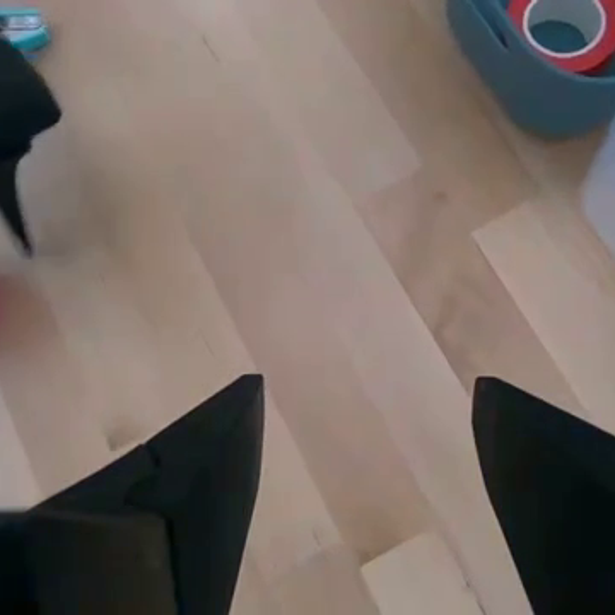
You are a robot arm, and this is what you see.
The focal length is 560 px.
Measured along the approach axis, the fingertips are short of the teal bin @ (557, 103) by 0.184 meters.
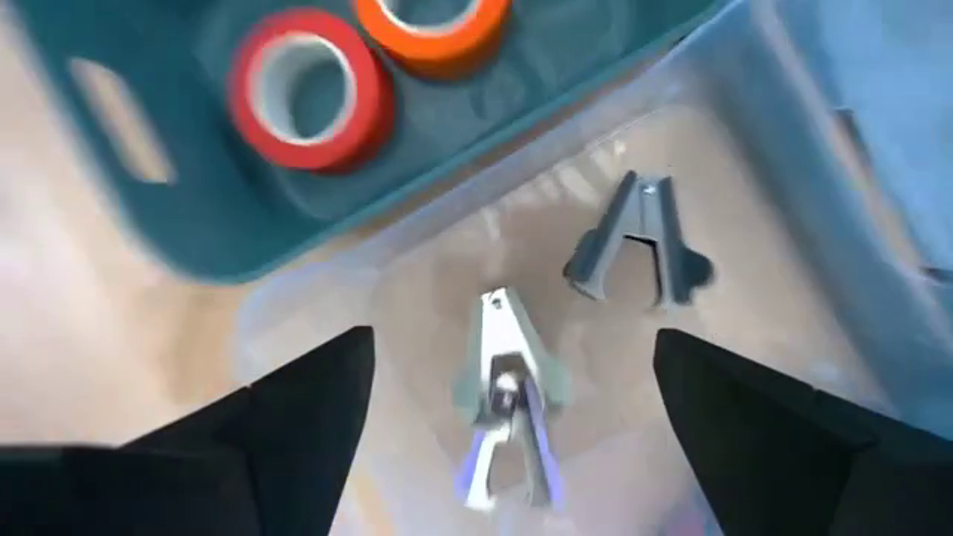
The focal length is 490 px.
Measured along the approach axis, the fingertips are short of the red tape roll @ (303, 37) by 0.115 meters.
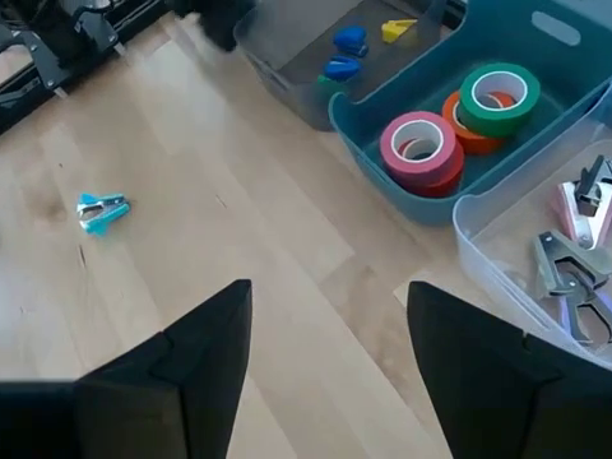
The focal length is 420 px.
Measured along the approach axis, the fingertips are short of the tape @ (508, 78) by 0.281 meters.
